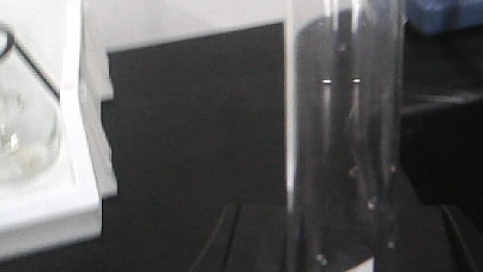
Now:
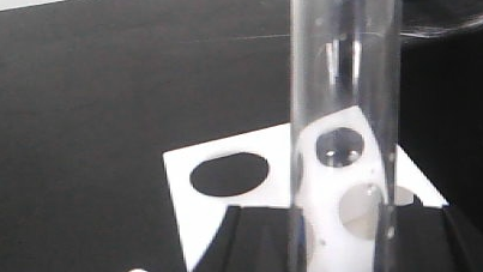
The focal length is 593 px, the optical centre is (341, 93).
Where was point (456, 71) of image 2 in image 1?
out of view
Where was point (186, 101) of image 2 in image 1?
[269, 161]
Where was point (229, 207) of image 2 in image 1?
on the gripper
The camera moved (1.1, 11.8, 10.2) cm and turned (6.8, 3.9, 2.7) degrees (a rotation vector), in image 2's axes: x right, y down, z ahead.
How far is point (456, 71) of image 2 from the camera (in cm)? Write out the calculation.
Same point in image 1: out of view, so can't triangulate
Depth: about 49.4 cm
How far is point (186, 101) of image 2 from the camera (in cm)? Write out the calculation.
Same point in image 1: (269, 161)
Lens distortion: small
With the camera's turn undone = (269, 161) rotated by (-6.8, -3.9, -2.7) degrees = (231, 239)
Parallax in y = 239 - 101 = 138 px
Pixels from centre = 239 - 93 = 146 px
Depth = (focal length * move down - pixels from centre * move ahead) / parallax = (593 * 11.8 - 146 * 10.2) / 138 = (6997.4 - 1489.2) / 138 = 5508.2 / 138 = 39.9 cm
